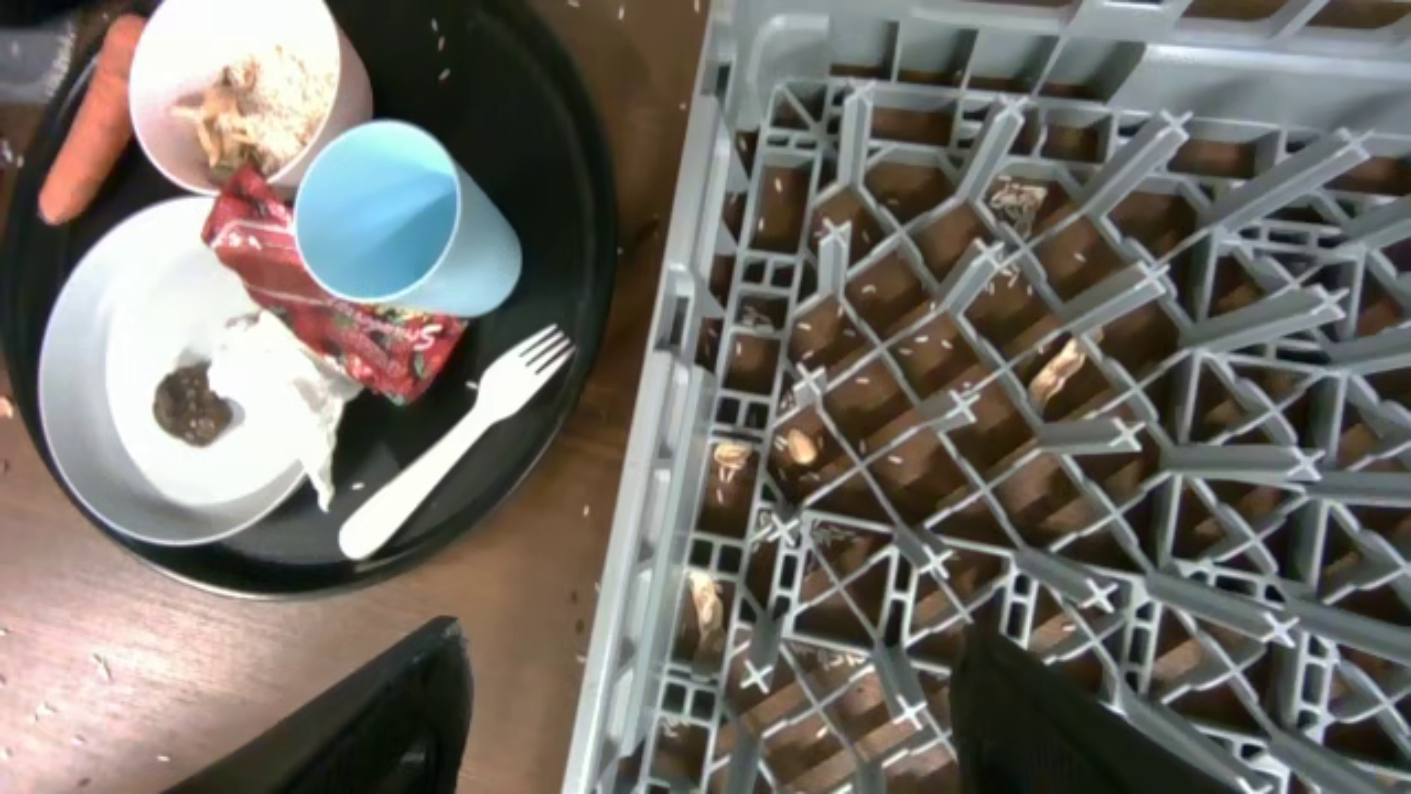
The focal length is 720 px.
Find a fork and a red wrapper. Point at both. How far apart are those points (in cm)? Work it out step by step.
Fork: at (521, 371), depth ≈ 35.9 cm
Red wrapper: at (389, 342), depth ≈ 36.3 cm
Offset across the image ≈ 7.0 cm
Depth offset = 36.3 − 35.9 = 0.4 cm
Straight-line distance = √(offset across the image² + depth offset²) = √(7.0² + 0.4²) = 7.0 cm
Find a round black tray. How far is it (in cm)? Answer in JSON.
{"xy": [508, 111], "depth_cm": 38.2}
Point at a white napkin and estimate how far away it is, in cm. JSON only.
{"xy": [272, 376], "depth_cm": 36.9}
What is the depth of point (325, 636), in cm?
37.8
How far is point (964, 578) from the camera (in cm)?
31.7
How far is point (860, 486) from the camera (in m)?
0.329
